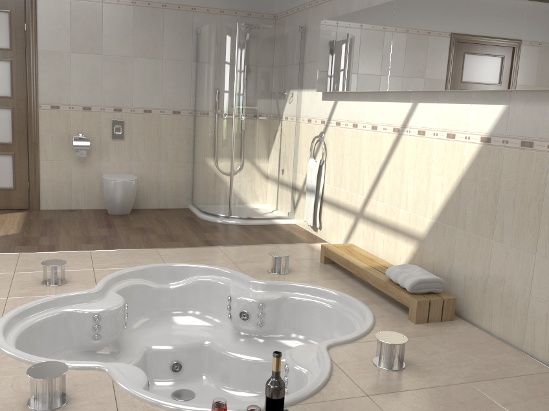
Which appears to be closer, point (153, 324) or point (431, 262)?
point (431, 262)

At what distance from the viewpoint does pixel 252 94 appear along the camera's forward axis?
5423 millimetres

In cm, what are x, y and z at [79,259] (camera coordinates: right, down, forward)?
(-140, 39, 410)

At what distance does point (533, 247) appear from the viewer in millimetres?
2870

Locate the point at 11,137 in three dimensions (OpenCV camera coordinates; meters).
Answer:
(-2.58, -0.66, 5.57)

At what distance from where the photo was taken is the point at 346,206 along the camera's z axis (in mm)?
4729

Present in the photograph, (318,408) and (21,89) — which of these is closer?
(318,408)

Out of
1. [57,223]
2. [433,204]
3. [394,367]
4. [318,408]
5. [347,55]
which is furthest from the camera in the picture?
[57,223]

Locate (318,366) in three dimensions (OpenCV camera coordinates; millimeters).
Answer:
(209, 759, 2710)

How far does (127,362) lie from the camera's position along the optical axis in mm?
3415

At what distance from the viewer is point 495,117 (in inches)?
122

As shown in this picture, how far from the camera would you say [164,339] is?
3768 mm

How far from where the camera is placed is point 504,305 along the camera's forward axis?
121 inches

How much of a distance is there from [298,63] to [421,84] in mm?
2130

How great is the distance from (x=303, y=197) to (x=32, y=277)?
2712mm

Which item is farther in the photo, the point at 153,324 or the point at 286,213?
the point at 286,213

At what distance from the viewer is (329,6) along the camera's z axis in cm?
499

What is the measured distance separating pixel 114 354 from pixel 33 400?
1.30m

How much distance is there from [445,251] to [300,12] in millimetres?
3112

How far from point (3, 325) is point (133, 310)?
1.11 meters

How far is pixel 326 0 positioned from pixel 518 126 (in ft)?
8.65

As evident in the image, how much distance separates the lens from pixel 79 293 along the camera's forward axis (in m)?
3.35

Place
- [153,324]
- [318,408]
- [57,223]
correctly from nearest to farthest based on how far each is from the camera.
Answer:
[318,408], [153,324], [57,223]
